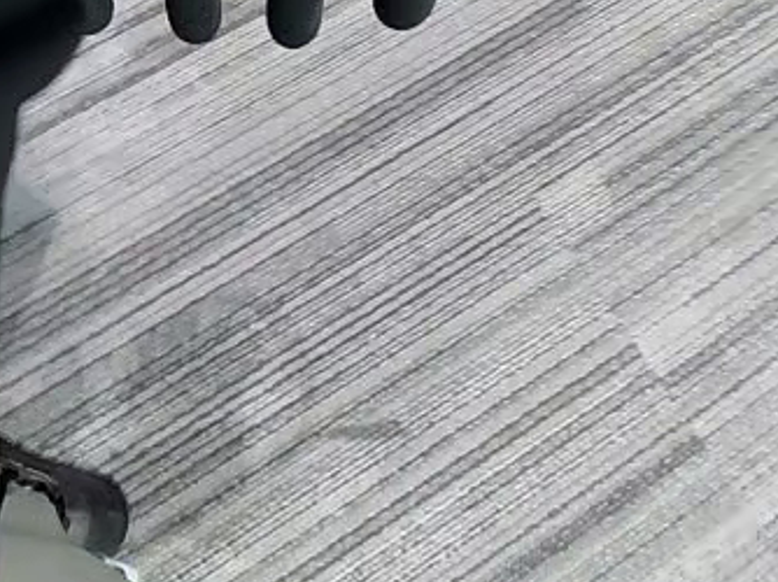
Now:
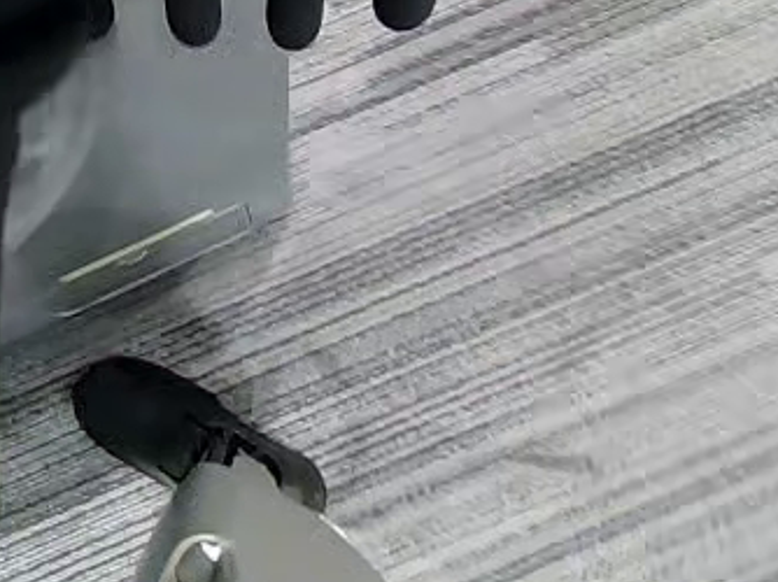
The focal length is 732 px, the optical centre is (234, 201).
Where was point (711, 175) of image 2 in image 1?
[486, 115]
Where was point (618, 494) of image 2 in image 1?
[429, 454]
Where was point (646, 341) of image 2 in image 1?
[441, 291]
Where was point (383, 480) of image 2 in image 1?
[189, 483]
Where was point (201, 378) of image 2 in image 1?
out of view
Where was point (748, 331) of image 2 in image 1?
[536, 268]
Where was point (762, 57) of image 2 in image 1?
out of view
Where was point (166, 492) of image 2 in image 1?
out of view
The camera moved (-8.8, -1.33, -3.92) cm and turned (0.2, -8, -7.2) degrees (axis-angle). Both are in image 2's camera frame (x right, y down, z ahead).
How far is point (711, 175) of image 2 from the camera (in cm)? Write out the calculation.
Match in image 1: (486, 115)
Lens distortion: small
Corrected for the turn = (486, 115) rotated by (-0.2, 8, 7.2) degrees = (616, 153)
Shift in x = 616 − 711 = -95 px
Pixels from centre = 616 − 234 = 382 px
Depth = (focal length × move right − pixels from centre × move ahead) / shift = (732 × (-8.8) − 382 × (-3.92)) / (-95) = (-6441.6 − (-1497.44)) / (-95) = -4944.16 / (-95) = 52.0 cm
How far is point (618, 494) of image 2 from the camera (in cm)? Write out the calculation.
Match in image 1: (429, 454)
Lens distortion: small
Corrected for the turn = (429, 454) rotated by (-0.2, 8, 7.2) degrees = (508, 499)
Shift in x = 508 − 618 = -110 px
Pixels from centre = 508 − 234 = 274 px
Depth = (focal length × move right − pixels from centre × move ahead) / shift = (732 × (-8.8) − 274 × (-3.92)) / (-110) = (-6441.6 − (-1074.08)) / (-110) = -5367.52 / (-110) = 48.8 cm
